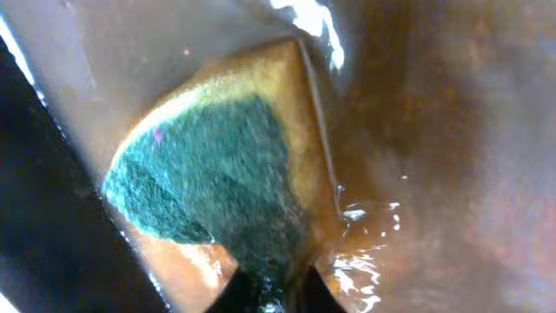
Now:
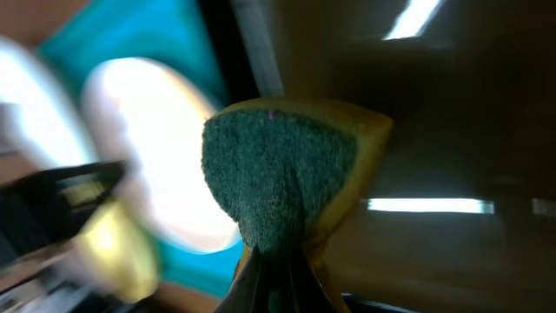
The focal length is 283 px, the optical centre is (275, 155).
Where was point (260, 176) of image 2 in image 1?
moved
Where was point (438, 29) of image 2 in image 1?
out of view
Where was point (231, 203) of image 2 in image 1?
on the gripper
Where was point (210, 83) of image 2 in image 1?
out of view
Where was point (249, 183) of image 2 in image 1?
moved
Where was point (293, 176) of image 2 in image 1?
moved
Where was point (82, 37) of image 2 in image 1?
out of view
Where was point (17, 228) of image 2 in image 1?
out of view
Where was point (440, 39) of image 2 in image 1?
out of view
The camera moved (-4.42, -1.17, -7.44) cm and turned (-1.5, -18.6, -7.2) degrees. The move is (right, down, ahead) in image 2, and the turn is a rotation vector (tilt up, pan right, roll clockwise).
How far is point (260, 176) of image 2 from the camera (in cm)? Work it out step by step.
Match in image 1: it moved, so can't triangulate
Estimated depth ≈ 8.9 cm
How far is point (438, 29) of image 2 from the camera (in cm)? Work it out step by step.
Match in image 1: out of view, so can't triangulate
Estimated depth ≈ 12.1 cm
